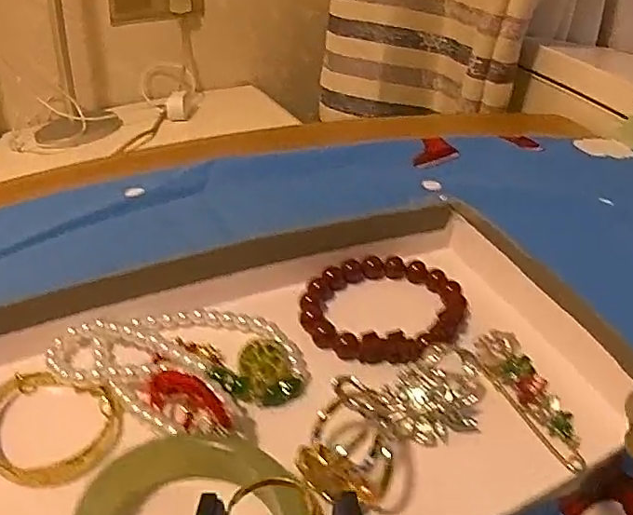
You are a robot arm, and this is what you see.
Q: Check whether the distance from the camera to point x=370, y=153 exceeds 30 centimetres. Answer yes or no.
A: Yes
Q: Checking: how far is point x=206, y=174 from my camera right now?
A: 39.5 centimetres
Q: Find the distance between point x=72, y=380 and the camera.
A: 22.3 centimetres
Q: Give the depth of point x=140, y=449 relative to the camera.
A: 18.1 centimetres
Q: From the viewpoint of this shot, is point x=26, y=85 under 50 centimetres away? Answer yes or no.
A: No
